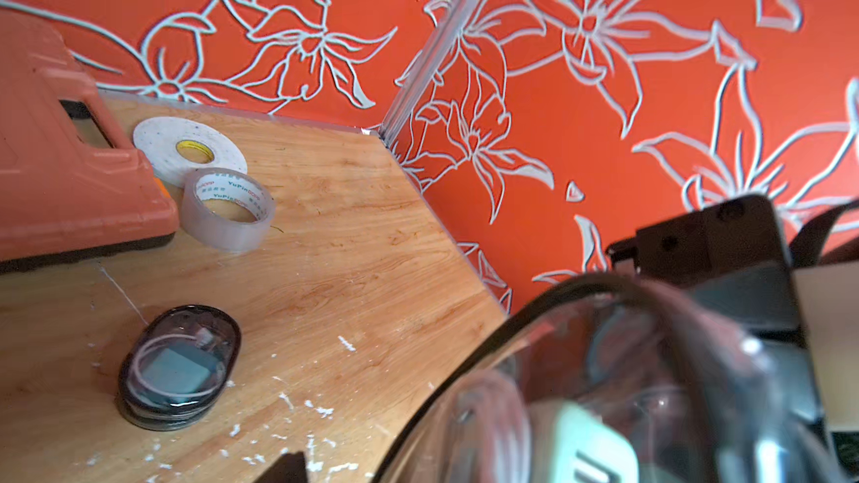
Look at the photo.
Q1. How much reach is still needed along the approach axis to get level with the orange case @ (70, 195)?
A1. 232 mm

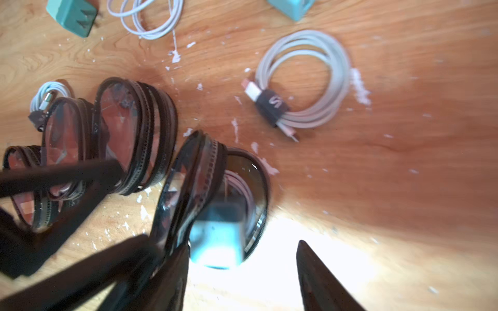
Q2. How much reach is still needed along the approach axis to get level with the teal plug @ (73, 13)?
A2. 192 mm

